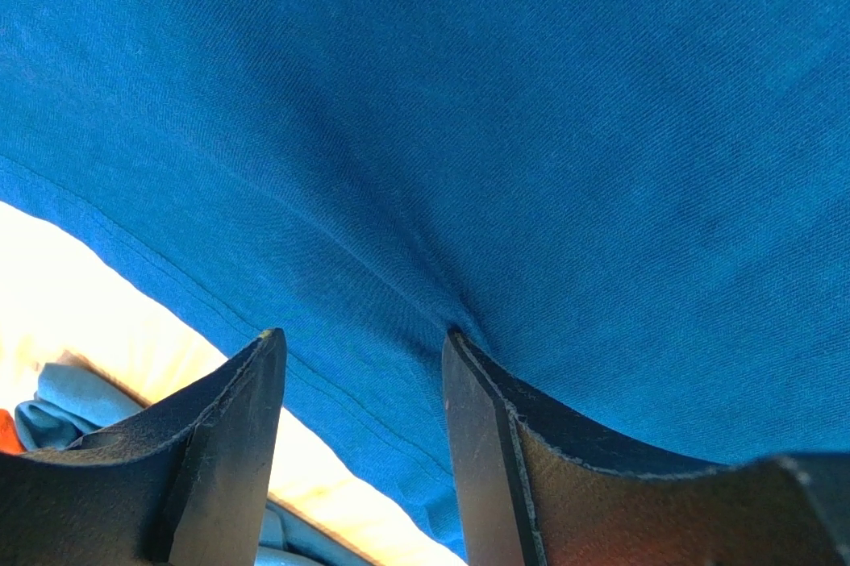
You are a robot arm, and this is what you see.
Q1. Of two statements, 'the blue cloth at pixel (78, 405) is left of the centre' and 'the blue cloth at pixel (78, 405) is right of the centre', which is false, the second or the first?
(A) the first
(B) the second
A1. B

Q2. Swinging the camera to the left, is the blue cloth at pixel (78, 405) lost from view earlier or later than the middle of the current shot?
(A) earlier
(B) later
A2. B

